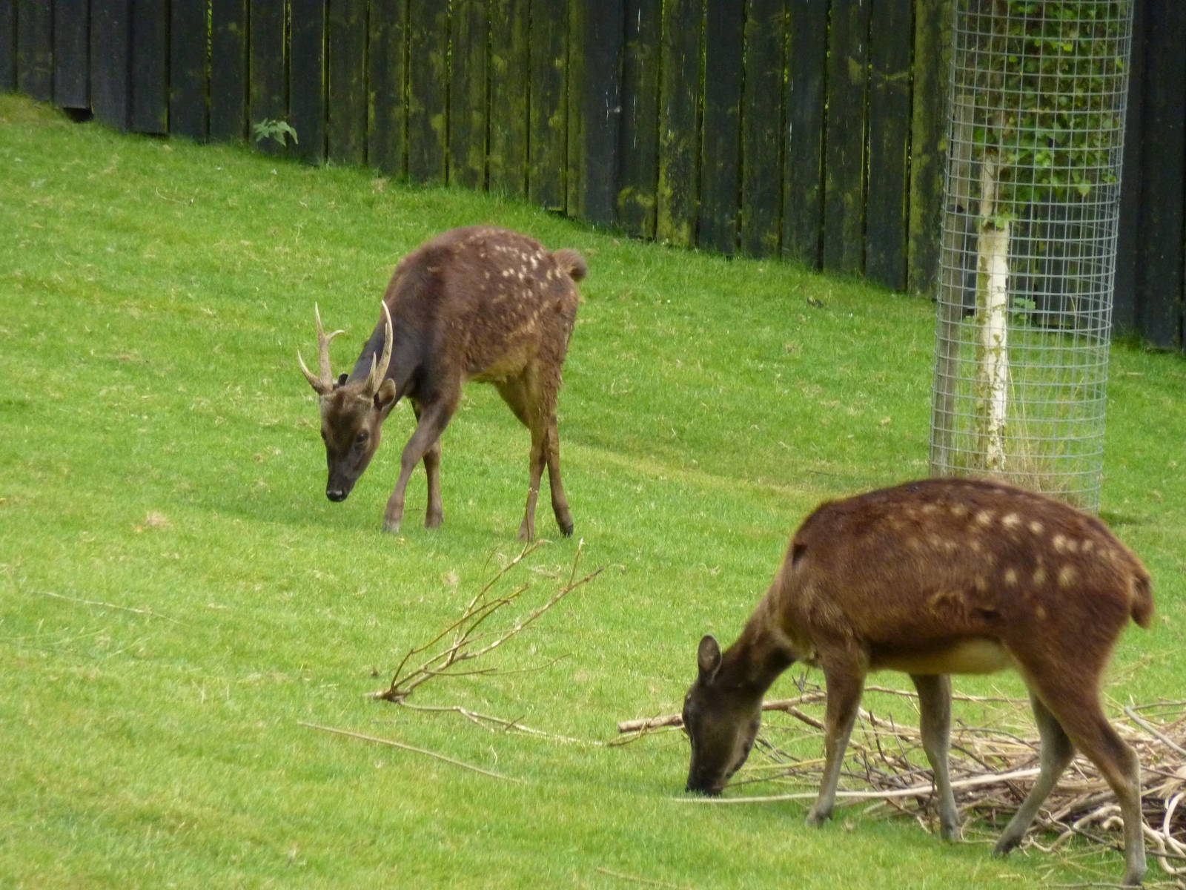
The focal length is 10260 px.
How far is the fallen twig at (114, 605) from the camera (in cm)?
2290.0
